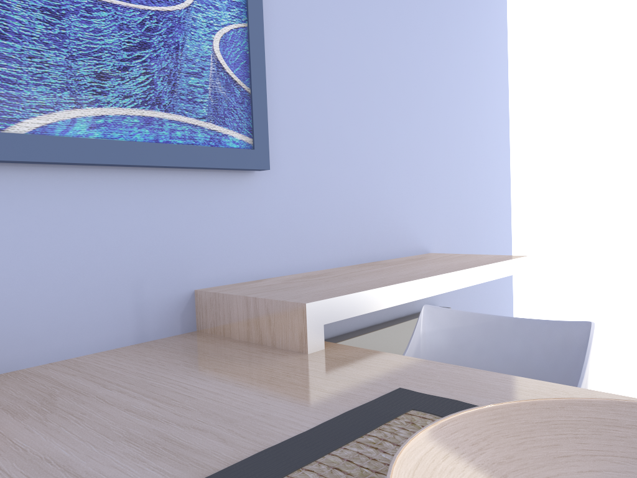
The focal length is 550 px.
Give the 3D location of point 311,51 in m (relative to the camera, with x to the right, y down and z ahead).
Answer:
(-0.03, -0.67, 1.98)

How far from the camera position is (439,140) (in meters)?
2.62

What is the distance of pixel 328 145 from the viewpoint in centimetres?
205

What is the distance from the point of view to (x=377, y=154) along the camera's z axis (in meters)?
2.27

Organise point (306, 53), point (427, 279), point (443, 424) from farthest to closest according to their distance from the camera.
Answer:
point (306, 53) → point (427, 279) → point (443, 424)

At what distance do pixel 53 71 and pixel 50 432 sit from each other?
2.64 feet

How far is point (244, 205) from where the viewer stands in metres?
1.76

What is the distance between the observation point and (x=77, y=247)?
4.51 ft

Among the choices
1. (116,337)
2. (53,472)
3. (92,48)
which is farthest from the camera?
(116,337)

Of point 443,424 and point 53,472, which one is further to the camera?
point 53,472

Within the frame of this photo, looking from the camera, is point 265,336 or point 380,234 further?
point 380,234

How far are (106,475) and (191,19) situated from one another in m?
1.22

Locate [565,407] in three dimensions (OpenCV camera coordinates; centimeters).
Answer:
(32, 22, 71)

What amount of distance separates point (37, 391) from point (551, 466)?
0.96m

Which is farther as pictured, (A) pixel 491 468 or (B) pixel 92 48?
(B) pixel 92 48

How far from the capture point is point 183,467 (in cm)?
75

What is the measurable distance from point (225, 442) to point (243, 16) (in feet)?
4.23

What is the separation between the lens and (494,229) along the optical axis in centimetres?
304

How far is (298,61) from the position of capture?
1930 millimetres

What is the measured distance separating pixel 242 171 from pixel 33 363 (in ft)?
2.65

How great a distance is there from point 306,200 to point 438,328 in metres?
0.71

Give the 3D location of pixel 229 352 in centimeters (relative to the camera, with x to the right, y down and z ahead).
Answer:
(-22, 28, 136)

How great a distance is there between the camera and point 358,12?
7.11 feet
